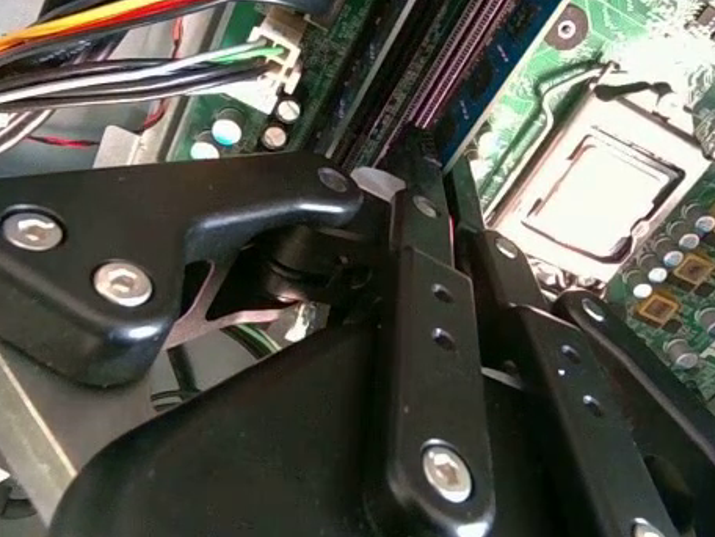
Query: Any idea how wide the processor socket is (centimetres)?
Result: It measures about 5.5 centimeters.
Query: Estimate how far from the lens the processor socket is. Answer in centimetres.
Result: Maybe 18.1 centimeters.
